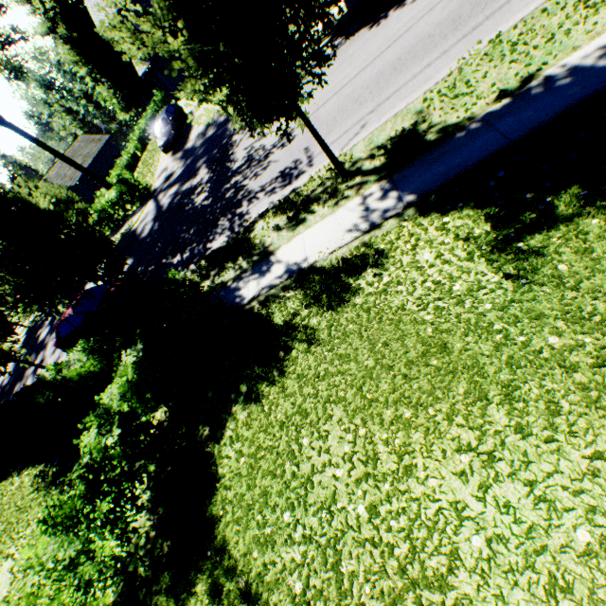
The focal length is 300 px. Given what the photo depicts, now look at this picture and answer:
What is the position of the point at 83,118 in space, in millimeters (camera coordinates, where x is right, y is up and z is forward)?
(-46843, 39356, 64750)

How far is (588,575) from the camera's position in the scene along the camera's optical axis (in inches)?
83.8

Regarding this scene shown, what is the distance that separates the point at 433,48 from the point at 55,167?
39391mm

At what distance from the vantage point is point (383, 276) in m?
5.06

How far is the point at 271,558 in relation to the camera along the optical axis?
3508 millimetres

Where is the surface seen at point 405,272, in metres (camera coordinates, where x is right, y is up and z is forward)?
(1.63, 0.49, 4.82)

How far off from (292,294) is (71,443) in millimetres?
8774

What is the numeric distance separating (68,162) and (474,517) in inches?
1223

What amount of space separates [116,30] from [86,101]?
7927cm

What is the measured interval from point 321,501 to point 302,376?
5.72 feet

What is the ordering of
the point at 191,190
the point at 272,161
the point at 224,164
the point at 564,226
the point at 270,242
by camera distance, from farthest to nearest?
the point at 191,190
the point at 224,164
the point at 272,161
the point at 270,242
the point at 564,226

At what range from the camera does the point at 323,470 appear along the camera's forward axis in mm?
3754

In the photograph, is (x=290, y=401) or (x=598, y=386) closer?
(x=598, y=386)

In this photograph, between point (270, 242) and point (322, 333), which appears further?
point (270, 242)

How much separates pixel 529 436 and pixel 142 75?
36583 millimetres

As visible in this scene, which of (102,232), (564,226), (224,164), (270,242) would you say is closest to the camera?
(564,226)

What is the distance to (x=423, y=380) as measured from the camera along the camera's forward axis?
3.63 m

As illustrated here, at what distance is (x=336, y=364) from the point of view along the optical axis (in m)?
4.56

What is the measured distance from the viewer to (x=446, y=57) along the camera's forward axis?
281 inches

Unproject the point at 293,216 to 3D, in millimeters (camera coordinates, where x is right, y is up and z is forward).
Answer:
(-253, 2207, 7719)

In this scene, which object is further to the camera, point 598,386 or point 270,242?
point 270,242

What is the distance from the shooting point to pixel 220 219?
36.8 ft

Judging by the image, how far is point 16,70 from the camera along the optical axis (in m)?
19.8
